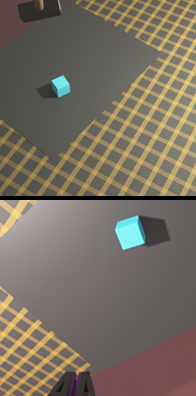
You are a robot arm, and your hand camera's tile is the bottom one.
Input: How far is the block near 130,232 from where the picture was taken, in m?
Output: 0.328 m or so.
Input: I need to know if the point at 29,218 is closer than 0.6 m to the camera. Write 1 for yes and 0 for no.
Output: 1
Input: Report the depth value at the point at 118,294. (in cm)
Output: I'd say 43.0 cm.
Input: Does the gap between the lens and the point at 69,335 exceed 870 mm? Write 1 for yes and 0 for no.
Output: 0
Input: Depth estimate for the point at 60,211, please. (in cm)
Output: 36.1 cm, roughly.
